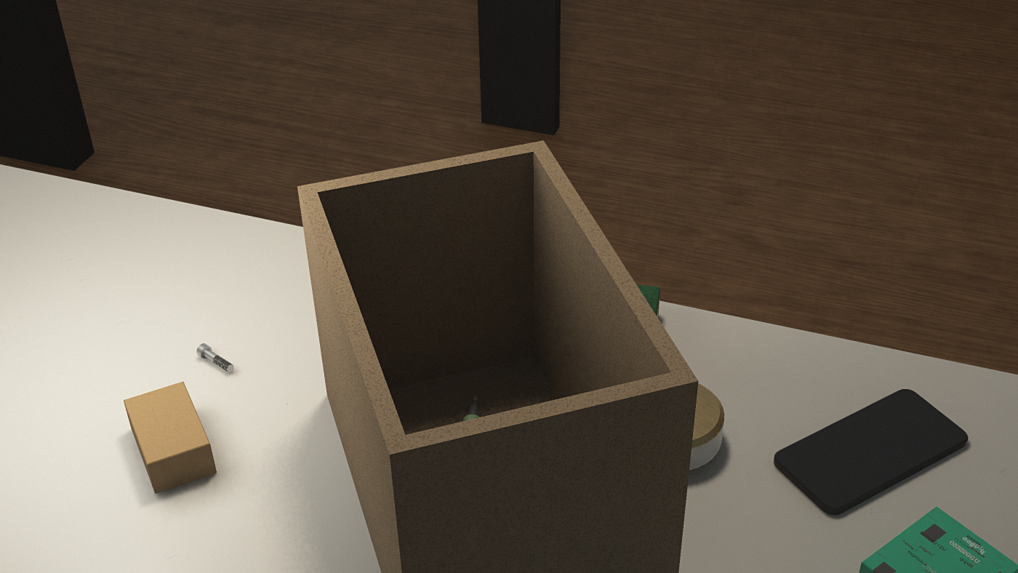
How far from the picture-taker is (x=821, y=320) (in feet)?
8.156

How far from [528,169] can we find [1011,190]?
2087 millimetres

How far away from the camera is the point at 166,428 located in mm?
1050

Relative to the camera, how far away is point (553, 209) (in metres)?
1.003

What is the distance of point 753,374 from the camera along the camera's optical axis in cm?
114.1

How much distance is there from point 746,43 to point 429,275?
8.105 ft

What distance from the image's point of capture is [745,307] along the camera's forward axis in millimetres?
2521

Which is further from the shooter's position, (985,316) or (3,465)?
(985,316)

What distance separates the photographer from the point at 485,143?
300.1 cm

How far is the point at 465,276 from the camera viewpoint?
1.080 metres

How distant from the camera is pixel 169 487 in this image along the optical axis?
104.3 centimetres

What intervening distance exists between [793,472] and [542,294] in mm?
252

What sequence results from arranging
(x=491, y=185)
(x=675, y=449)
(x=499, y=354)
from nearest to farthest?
1. (x=675, y=449)
2. (x=491, y=185)
3. (x=499, y=354)

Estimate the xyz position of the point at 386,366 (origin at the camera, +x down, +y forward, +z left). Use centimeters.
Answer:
(6.9, 111.3, 10.6)

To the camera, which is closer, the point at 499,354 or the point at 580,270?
the point at 580,270

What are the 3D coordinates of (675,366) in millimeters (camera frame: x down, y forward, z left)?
(51, 825, -106)

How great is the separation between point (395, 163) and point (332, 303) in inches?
80.86
